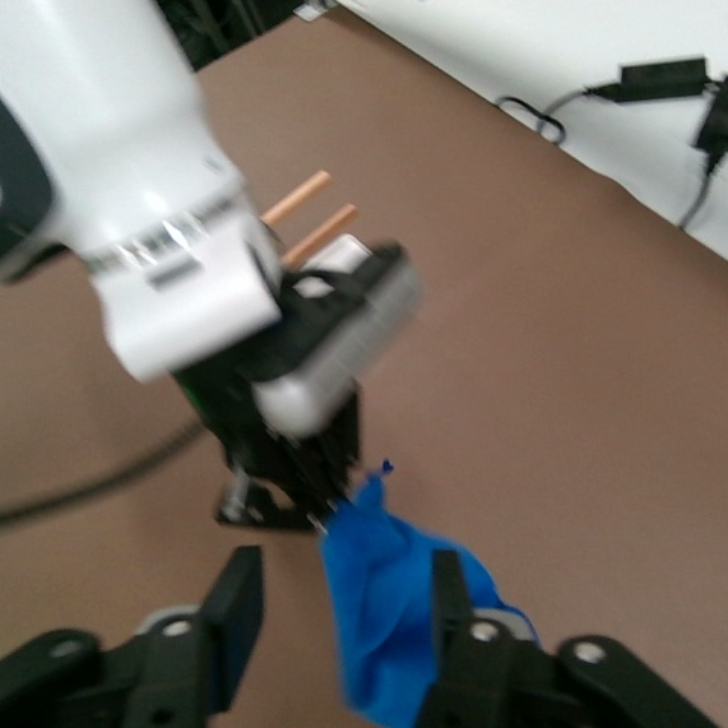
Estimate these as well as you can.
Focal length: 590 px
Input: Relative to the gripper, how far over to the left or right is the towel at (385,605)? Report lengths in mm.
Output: 11 mm to the right.
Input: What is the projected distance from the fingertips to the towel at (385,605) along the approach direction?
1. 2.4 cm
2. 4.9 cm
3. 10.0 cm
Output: 3.
